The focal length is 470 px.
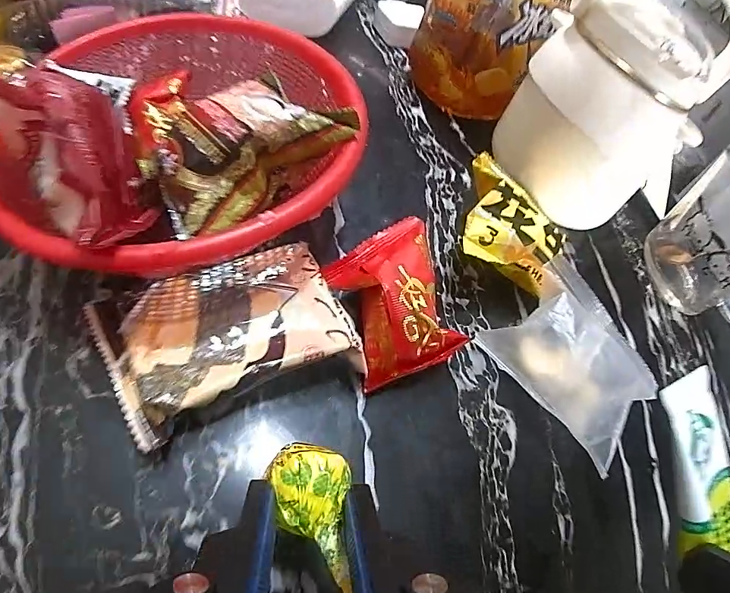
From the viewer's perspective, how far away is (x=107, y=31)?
0.20 m

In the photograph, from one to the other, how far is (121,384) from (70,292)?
6.7 centimetres

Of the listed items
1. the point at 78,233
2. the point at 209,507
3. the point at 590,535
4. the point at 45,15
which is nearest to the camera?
the point at 78,233

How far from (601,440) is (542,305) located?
69 millimetres

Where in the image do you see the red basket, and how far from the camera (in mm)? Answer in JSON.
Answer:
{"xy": [169, 245], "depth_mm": 142}

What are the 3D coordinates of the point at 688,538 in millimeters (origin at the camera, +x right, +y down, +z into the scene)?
(103, 66, 103)

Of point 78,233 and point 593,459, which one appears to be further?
point 593,459

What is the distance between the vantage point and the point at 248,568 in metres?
0.08

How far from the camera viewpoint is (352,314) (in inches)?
8.03

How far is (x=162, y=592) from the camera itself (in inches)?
2.56

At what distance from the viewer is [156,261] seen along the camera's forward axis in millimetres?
141

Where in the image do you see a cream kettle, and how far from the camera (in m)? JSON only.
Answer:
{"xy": [609, 121], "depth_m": 0.210}

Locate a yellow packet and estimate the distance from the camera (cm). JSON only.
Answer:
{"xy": [511, 227], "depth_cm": 22.7}

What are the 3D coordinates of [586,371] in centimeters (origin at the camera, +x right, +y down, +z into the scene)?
(10.3, 3.0, 19.7)

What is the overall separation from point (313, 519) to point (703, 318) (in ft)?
1.17

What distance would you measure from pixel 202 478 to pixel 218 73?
0.22 m

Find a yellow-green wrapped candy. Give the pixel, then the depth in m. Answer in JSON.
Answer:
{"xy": [311, 481], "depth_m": 0.118}

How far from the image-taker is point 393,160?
0.914ft

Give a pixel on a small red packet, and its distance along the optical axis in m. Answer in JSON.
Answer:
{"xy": [402, 310], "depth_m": 0.185}

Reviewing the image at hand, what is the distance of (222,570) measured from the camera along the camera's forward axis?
7.6 cm

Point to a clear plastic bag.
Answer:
(565, 356)

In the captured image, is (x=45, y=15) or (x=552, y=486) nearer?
(x=552, y=486)

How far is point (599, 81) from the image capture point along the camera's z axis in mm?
201
